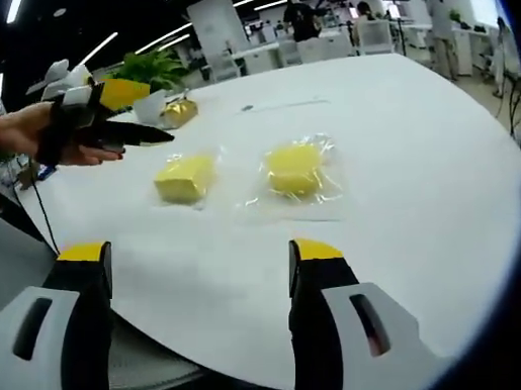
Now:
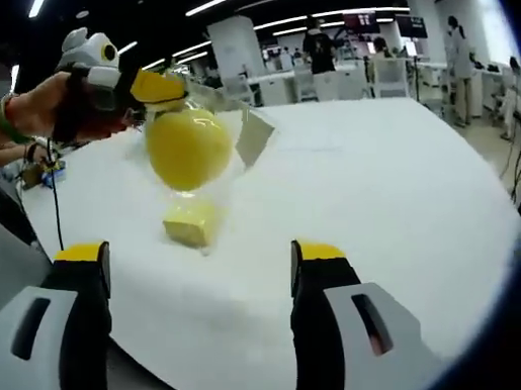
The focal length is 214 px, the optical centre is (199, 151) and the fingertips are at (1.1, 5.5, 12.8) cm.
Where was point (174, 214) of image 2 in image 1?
[164, 173]
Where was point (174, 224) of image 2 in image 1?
[165, 182]
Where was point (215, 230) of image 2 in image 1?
[207, 184]
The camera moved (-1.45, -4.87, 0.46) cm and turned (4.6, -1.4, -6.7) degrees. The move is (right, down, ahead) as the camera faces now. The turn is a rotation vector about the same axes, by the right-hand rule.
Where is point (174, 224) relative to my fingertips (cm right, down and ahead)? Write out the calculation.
Match in image 1: (165, 182)
Lens distortion: too large to triangulate
Depth ~ 34.4 cm
Right of the camera ~ -4.3 cm
Down from the camera ~ 12.5 cm
Offset = (right, down, depth) - fingertips = (-4.3, 12.5, 34.4) - (1.1, 5.5, 12.8) = (-5.4, 7.0, 21.6) cm
If I closed now, would that point be between the fingertips? no
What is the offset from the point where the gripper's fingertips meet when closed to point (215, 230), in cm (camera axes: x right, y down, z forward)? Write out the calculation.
Match in image 1: (207, 184)
Lens distortion: too large to triangulate
Depth ~ 34.1 cm
Right of the camera ~ 2.7 cm
Down from the camera ~ 13.4 cm
Offset = (right, down, depth) - fingertips = (2.7, 13.4, 34.1) - (1.1, 5.5, 12.8) = (1.6, 7.9, 21.3) cm
If I closed now, would that point be between the fingertips? no
